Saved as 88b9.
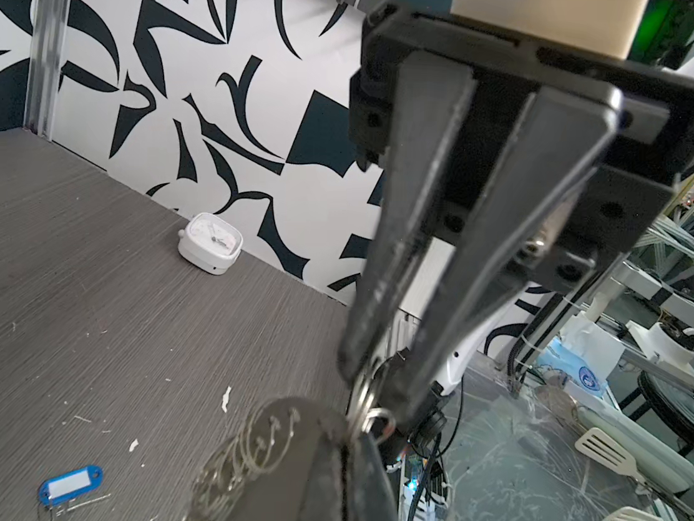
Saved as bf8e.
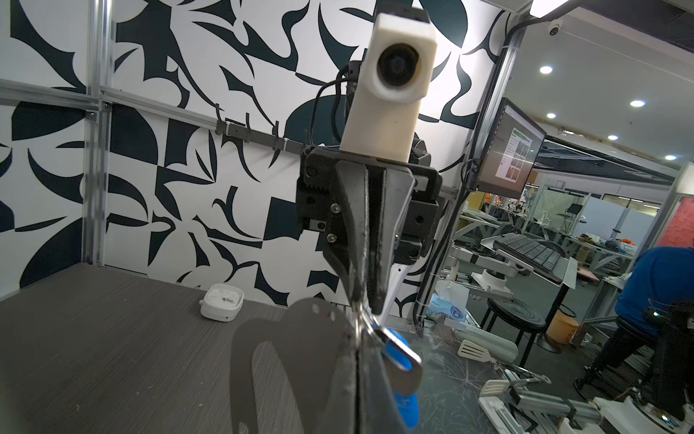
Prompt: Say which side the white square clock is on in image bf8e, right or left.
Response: left

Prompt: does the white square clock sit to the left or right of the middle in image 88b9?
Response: left

